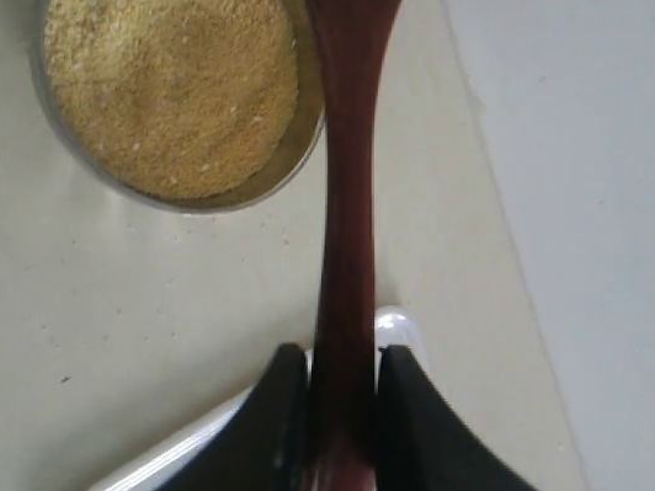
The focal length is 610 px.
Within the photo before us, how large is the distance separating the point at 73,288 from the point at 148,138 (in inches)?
3.51

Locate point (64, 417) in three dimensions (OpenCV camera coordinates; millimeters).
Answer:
(-133, 87, 317)

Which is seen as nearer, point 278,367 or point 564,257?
point 278,367

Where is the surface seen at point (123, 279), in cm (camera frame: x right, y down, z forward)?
(-10.8, 1.8, 32.6)

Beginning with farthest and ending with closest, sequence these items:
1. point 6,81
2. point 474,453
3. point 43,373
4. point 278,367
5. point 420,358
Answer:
point 420,358
point 43,373
point 6,81
point 278,367
point 474,453

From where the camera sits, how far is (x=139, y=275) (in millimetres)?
331

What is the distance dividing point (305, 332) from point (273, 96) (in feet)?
0.527

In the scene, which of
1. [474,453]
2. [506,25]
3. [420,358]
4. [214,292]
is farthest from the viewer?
[420,358]

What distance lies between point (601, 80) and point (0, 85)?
344 mm

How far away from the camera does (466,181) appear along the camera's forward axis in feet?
1.580

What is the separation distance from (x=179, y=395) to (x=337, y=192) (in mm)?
280

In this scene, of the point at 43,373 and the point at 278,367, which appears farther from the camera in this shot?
the point at 43,373

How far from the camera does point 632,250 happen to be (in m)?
0.434

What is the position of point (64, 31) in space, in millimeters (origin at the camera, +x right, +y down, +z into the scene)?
(-107, -87, 250)

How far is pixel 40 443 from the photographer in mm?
311

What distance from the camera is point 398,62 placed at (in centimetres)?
42.7

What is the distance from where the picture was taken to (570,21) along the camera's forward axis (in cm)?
38.3

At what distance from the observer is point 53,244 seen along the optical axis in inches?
11.96

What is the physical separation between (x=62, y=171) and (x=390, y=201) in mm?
220

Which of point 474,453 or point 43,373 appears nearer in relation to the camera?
point 474,453

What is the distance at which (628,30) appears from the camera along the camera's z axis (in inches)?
14.11

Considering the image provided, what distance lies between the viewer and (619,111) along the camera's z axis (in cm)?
38.8

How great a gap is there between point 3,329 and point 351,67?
259 mm
